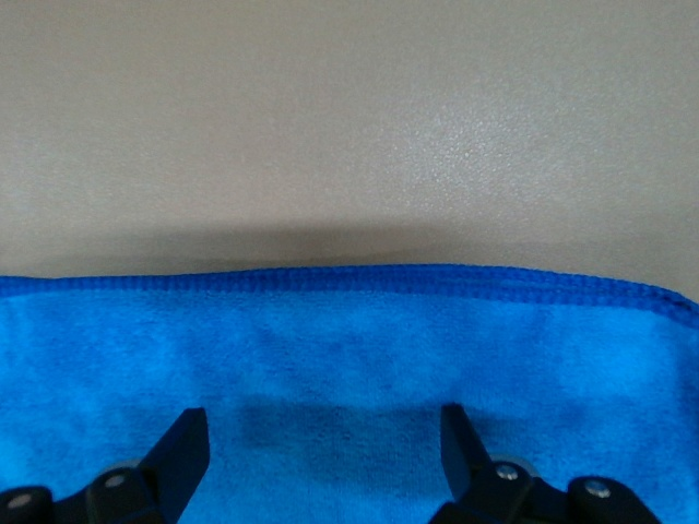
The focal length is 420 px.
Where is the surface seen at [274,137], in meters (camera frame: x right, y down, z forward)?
(-0.027, -0.044, 0.147)

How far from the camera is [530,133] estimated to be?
139 millimetres

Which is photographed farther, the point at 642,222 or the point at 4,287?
the point at 4,287

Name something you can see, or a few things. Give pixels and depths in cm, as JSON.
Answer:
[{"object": "towel", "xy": [350, 360], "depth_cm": 14.9}]

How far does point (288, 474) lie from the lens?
0.508ft

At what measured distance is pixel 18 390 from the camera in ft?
0.54

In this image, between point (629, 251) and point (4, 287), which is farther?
point (4, 287)

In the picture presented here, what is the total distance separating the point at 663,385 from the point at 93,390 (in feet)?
0.67

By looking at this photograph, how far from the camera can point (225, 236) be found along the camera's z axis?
0.15m

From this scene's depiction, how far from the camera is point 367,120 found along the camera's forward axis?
0.14 meters

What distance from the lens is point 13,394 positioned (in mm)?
163

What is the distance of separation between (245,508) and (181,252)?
0.324ft

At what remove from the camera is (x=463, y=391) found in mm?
146

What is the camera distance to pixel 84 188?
0.514 feet

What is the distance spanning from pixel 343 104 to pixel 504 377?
0.11 m

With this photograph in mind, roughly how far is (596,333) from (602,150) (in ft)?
0.20

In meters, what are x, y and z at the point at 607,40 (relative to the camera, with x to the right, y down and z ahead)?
(0.081, -0.071, 0.133)
